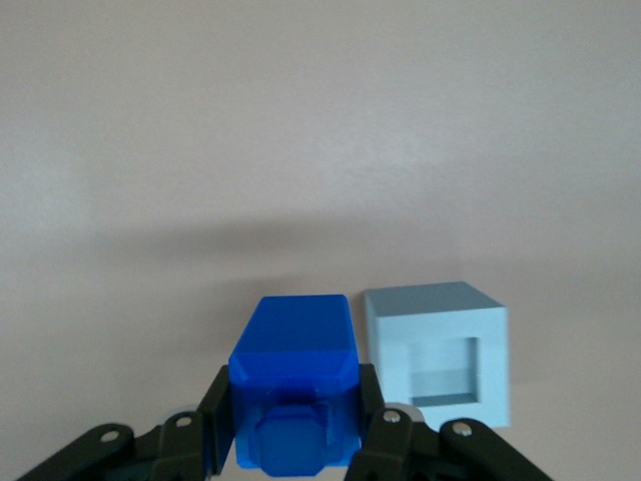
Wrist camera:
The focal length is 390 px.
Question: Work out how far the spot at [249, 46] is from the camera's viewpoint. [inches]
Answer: 12.5 inches

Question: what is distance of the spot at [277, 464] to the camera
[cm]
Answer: 12.8 centimetres

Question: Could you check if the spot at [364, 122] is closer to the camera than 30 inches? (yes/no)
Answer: yes

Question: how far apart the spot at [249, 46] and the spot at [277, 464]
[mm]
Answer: 306 millimetres

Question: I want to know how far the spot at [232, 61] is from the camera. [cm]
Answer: 31.9 centimetres

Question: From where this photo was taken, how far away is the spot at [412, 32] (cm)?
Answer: 31.9 centimetres

